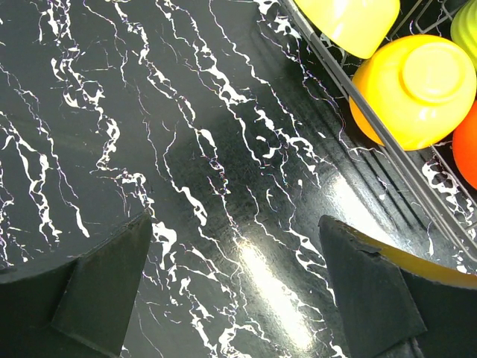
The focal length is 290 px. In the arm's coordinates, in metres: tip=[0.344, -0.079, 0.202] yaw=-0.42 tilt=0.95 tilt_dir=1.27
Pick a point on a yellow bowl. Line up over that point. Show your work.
Yellow bowl: pixel (418, 82)
Going straight down, the gripper lands at: (262, 211)
Error right in the image ≈ 0.137 m
Error up in the image ≈ 0.113 m
Image right, in the arm's axes = (cos(yaw), sin(yaw)) = (cos(-0.42), sin(-0.42)) = (0.913, -0.408)
Image up, in the arm's axes = (-sin(yaw), cos(yaw)) = (0.408, 0.913)
Move = error right · image right + error up · image up = 0.137 · (0.913, -0.408) + 0.113 · (0.408, 0.913) = (0.171, 0.047) m
Target = tip + move = (0.344, -0.079) + (0.171, 0.047) = (0.515, -0.032) m
Distance to move = √(0.171² + 0.047²) = 0.177 m
Already lined up (within 0.02 m)? 0.177 ≥ 0.02, so no
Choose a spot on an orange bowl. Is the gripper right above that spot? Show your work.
Orange bowl: pixel (464, 142)
Going straight down, the gripper lands at: (262, 211)
Error right in the image ≈ 0.195 m
Error up in the image ≈ 0.069 m
Image right, in the arm's axes = (cos(yaw), sin(yaw)) = (cos(-0.42), sin(-0.42)) = (0.913, -0.408)
Image up, in the arm's axes = (-sin(yaw), cos(yaw)) = (0.408, 0.913)
Move = error right · image right + error up · image up = 0.195 · (0.913, -0.408) + 0.069 · (0.408, 0.913) = (0.206, -0.017) m
Target = tip + move = (0.344, -0.079) + (0.206, -0.017) = (0.550, -0.096) m
Distance to move = √(0.206² + (-0.017)²) = 0.207 m
Lined up (within 0.02 m)? 0.207 ≥ 0.02, so no
